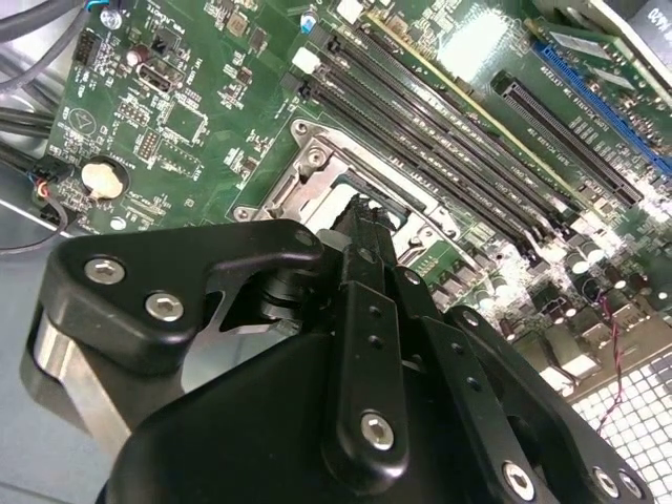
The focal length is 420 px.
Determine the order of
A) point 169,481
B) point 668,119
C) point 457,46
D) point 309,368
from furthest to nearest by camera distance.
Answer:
point 457,46 → point 668,119 → point 309,368 → point 169,481

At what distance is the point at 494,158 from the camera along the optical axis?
19.2 centimetres

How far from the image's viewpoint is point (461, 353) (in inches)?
3.66

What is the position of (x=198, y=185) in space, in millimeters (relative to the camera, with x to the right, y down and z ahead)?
(-68, -33, 209)

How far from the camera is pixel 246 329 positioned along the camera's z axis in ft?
0.34

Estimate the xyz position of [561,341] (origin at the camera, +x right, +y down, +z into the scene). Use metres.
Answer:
(0.133, 0.054, 0.242)

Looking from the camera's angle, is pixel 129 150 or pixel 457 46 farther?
pixel 129 150

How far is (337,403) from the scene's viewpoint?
65 millimetres

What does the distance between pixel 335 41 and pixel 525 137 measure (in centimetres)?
9.6

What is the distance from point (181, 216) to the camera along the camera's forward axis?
0.722 feet

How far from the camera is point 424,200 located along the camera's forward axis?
0.21m

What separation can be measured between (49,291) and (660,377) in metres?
0.26

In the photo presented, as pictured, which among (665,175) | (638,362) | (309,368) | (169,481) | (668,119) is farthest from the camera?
(638,362)

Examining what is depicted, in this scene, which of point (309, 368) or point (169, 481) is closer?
point (169, 481)

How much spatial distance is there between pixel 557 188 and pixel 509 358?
0.13 m

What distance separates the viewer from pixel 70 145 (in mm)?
200

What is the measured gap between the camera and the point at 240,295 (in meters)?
0.11

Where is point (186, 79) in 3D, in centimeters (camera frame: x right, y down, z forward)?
(-6.4, -7.4, 18.0)

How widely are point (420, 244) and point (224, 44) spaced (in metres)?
0.13

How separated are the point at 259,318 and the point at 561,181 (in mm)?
162

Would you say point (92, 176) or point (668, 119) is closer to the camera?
point (668, 119)

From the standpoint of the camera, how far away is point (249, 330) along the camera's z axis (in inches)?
4.09

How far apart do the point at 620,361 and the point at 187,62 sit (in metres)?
0.27
